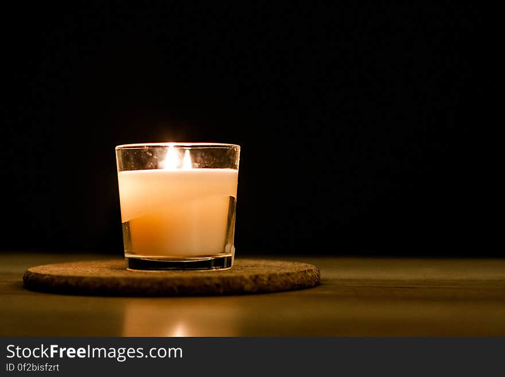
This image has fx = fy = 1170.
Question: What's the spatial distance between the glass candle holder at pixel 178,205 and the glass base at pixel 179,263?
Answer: Measured in 3D, the distance from the glass candle holder at pixel 178,205 to the glass base at pixel 179,263 is 3.9 cm.

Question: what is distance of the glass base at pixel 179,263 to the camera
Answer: The range from the camera to the glass base at pixel 179,263 is 75.0 cm.

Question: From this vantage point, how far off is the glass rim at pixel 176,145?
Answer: The glass rim at pixel 176,145 is at a depth of 76.4 cm.

